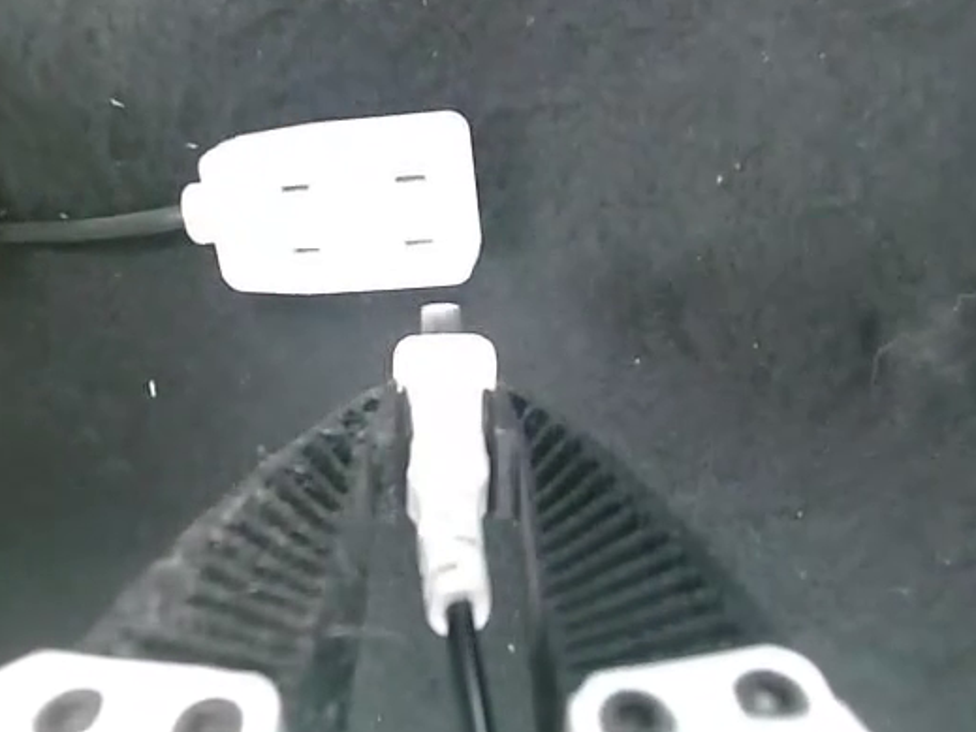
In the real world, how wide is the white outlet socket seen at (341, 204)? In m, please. 0.031 metres.
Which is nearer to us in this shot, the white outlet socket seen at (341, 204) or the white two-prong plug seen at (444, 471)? The white two-prong plug.
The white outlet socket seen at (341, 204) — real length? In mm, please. 55 millimetres.
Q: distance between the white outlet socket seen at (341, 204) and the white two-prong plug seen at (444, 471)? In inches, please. 2.3 inches.
